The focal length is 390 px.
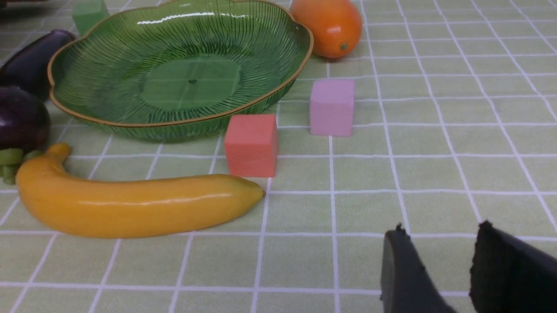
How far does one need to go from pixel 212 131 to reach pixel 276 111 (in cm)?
7.0

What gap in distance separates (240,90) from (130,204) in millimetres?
174

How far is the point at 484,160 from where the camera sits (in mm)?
303

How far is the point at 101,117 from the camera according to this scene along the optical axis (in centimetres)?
34.0

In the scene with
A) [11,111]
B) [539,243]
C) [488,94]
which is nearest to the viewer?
[539,243]

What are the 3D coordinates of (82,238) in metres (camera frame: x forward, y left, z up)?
(0.278, 0.143, -0.052)

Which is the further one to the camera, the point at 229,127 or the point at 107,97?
the point at 107,97

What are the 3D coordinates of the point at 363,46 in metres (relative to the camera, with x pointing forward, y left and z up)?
(0.443, -0.086, 0.131)

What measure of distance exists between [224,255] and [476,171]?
0.634ft

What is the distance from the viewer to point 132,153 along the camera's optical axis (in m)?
0.339

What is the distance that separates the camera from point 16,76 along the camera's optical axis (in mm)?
353

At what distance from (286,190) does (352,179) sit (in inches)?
2.02

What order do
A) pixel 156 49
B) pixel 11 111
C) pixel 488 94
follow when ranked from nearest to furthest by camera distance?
1. pixel 11 111
2. pixel 488 94
3. pixel 156 49

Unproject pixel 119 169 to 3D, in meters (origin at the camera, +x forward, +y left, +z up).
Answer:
(0.326, 0.137, -0.005)

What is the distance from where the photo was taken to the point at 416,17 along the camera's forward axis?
1.584 ft

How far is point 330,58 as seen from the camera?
0.417 m

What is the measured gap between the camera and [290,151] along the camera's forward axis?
327 mm

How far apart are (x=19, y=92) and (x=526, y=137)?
1.312 feet

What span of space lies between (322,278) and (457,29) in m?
0.352

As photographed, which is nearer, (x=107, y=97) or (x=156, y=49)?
(x=107, y=97)

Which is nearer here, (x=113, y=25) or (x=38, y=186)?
(x=38, y=186)

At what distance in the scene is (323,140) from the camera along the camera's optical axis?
0.333m

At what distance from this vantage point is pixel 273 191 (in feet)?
0.973
